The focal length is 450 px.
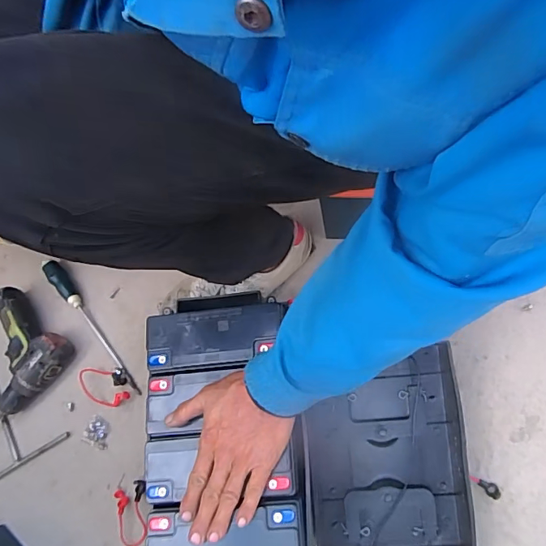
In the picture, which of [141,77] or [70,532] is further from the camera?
[70,532]

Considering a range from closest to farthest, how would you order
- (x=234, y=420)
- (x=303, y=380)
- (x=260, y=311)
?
(x=303, y=380), (x=234, y=420), (x=260, y=311)

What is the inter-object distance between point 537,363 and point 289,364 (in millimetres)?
430

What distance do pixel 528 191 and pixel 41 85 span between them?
0.963 ft

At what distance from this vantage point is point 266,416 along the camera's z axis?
0.48m

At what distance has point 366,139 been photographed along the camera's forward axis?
0.24 m

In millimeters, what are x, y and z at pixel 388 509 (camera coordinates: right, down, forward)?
(158, 324, 595)

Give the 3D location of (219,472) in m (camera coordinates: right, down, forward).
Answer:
(-0.058, 0.220, 0.488)

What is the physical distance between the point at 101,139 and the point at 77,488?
1.981 ft

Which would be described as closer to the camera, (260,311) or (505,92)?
(505,92)

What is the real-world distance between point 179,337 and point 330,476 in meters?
0.29

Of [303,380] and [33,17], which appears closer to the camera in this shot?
[303,380]

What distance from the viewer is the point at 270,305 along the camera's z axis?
0.56 metres

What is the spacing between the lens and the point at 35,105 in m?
0.30

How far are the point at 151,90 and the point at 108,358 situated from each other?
1.755 ft

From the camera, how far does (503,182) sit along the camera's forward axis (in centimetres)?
21.5

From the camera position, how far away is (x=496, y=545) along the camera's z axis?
1.904 feet

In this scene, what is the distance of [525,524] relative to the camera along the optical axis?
1.913 feet

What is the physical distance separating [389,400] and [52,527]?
550mm

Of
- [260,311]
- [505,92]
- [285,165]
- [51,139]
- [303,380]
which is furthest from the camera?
[260,311]

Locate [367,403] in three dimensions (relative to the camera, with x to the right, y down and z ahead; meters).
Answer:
(0.133, 0.184, 0.621)

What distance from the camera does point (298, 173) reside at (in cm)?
37.5

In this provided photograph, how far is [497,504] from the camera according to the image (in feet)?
1.96
